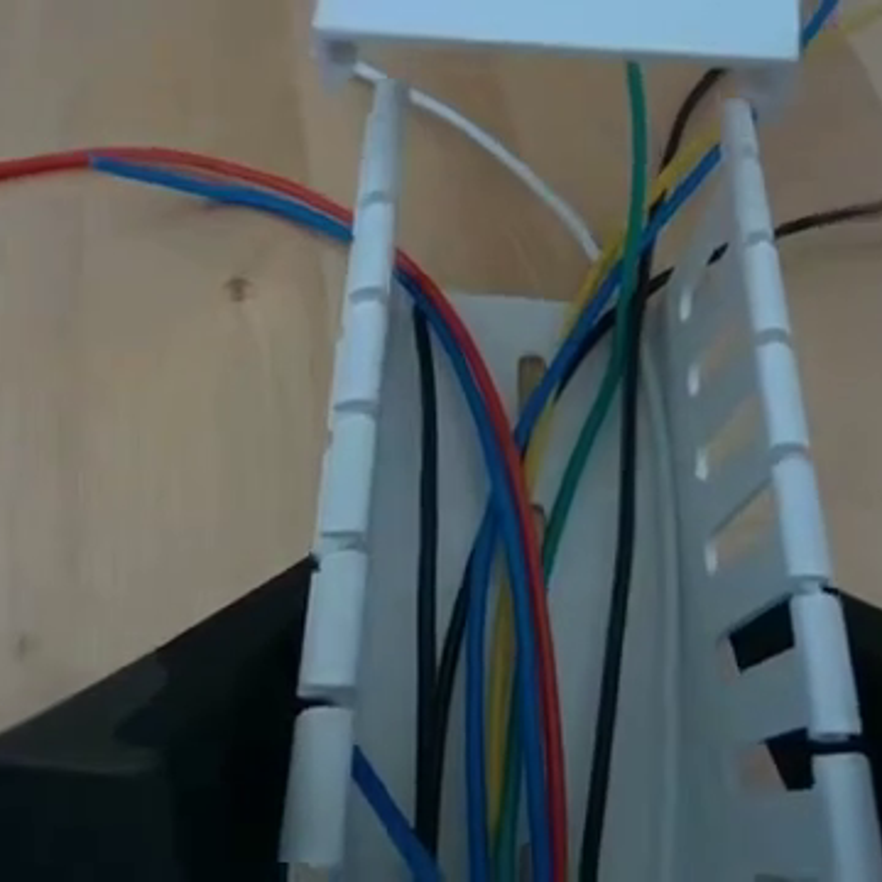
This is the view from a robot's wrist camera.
Is the long white slotted plastic channel seen at [679, 721] less than 1 cm away from the gripper tips or not? Write 1 for yes and 0 for no. 0
